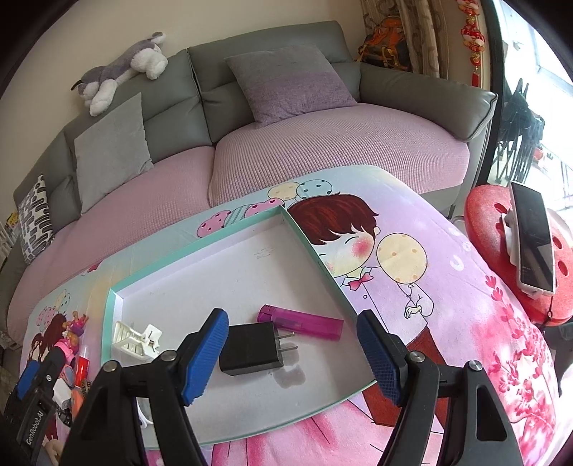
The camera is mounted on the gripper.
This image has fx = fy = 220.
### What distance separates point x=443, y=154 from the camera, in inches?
Estimated at 18.5 in.

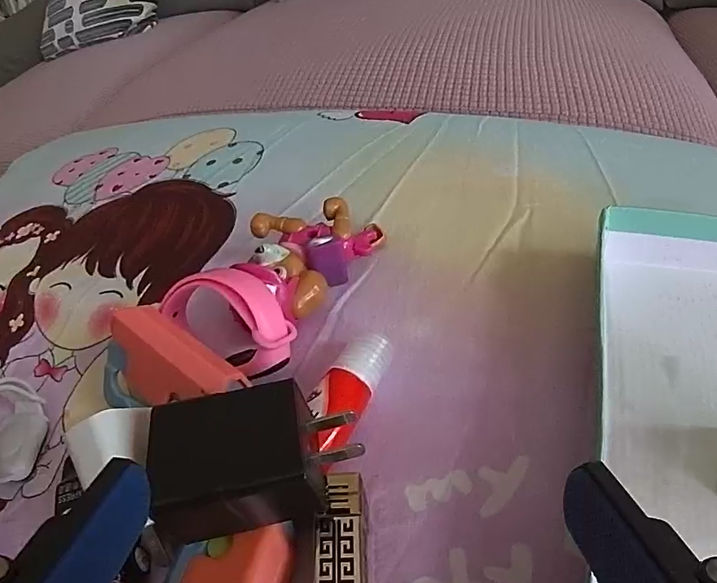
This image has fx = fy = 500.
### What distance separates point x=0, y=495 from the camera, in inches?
Estimated at 7.3 in.

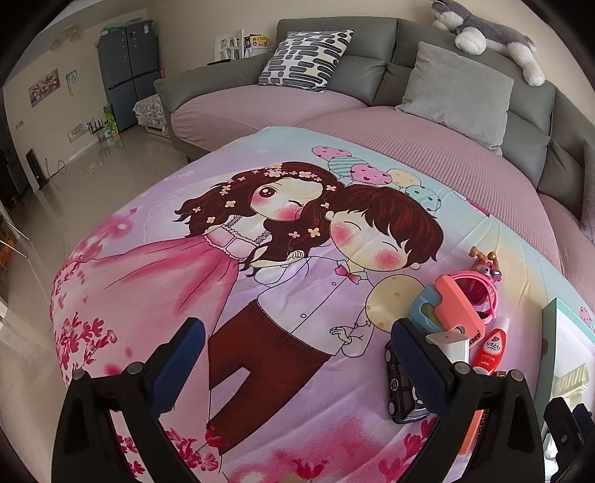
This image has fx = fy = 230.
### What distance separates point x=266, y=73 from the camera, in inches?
Estimated at 32.9 in.

